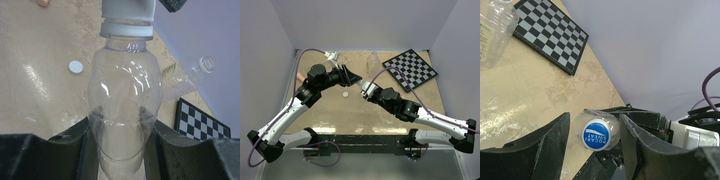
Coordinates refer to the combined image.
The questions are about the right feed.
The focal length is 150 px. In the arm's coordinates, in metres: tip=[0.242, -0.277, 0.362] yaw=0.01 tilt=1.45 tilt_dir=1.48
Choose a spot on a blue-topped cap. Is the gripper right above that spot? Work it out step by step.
Blue-topped cap: at (596, 134)
Where the gripper would land: (506, 156)
Error right in the image ≈ 0.004 m
Error up in the image ≈ -0.019 m, ignoring height (the point only appears above the landing spot because of the viewpoint)
Image right, in the arm's axes = (cos(yaw), sin(yaw)) = (cos(0.01), sin(0.01)) = (1.000, 0.010)
Image up, in the arm's axes = (-sin(yaw), cos(yaw)) = (-0.010, 1.000)
Move = error right × image right + error up × image up = 0.004 × (1.000, 0.010) + (-0.019) × (-0.010, 1.000) = (0.004, -0.019) m
New position = tip + move = (0.242, -0.277) + (0.004, -0.019) = (0.246, -0.296) m
Distance to move = √(0.004² + (-0.019)²) = 0.019 m
Lined up (within 0.02 m)? 0.019 < 0.02, so yes
